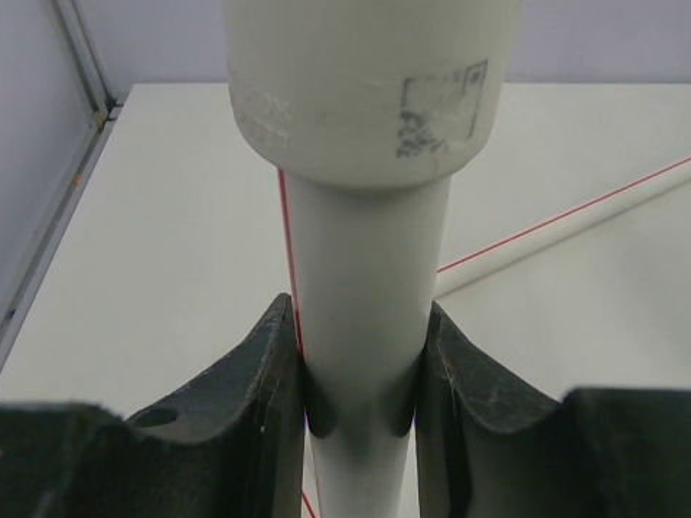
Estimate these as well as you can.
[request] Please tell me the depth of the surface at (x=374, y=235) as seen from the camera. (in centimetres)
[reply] It's roughly 8.3 cm from the lens.
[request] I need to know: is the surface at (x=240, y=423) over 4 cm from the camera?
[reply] Yes.
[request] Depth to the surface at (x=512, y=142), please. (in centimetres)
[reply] Depth: 62.1 cm.
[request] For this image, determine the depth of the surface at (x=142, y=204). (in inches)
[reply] Close to 22.4 in.
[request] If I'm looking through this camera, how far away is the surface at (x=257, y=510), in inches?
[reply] The depth is 2.7 in.
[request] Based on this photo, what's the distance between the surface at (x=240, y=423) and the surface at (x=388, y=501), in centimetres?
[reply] Roughly 10.0 cm in a straight line.
